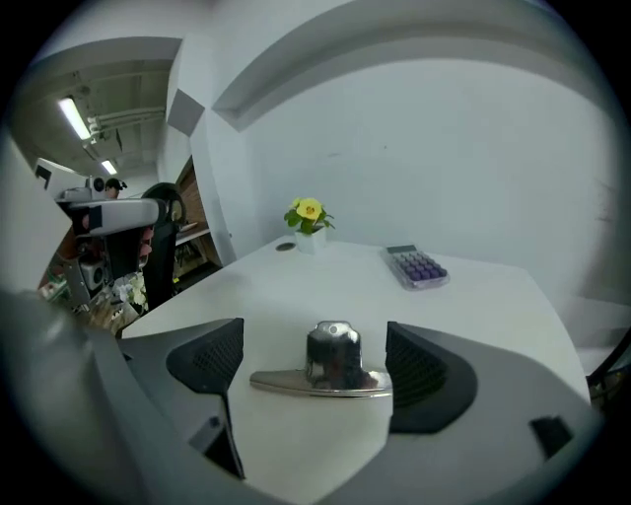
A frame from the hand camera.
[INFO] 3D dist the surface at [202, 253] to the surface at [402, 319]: 284.3 cm
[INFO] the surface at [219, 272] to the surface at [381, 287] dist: 41.9 cm
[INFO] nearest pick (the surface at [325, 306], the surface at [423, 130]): the surface at [325, 306]
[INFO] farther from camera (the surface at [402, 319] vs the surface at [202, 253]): the surface at [202, 253]
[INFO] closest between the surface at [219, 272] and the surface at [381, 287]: the surface at [381, 287]
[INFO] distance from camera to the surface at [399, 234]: 45.7 cm
